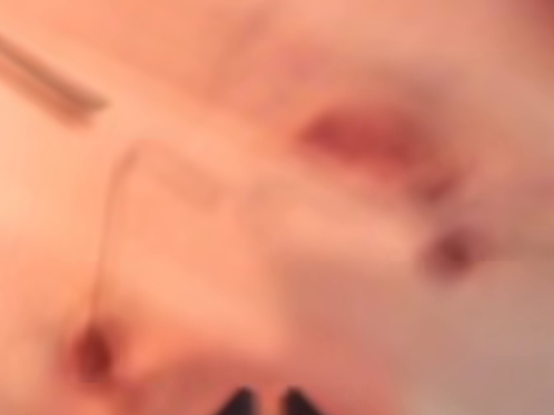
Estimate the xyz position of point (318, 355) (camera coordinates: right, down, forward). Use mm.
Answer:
(12, 41, 238)

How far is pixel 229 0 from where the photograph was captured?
0.28 m

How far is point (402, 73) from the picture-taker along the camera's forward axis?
10.32 inches

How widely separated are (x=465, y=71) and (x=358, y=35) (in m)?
0.03

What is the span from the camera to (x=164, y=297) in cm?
24.8

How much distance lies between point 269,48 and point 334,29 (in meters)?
0.02

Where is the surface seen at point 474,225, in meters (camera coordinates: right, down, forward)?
(0.056, 0.005, 0.245)

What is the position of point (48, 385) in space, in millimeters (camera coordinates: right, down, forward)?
(-65, 51, 244)

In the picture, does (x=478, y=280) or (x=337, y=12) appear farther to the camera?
(x=337, y=12)

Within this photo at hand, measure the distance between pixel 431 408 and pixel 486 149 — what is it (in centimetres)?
7.6

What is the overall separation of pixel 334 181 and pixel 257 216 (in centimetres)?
2.5

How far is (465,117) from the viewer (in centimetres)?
25.5

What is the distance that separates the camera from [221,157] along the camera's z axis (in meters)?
0.26

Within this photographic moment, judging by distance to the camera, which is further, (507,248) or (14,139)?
(14,139)

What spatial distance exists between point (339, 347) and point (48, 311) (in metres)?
0.09

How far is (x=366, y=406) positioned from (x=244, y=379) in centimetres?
3.4

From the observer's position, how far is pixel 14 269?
256mm

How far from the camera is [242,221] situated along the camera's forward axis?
0.830 ft

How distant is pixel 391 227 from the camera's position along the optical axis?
24.7cm

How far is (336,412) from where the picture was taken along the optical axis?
23.3 cm

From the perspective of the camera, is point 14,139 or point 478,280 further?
point 14,139
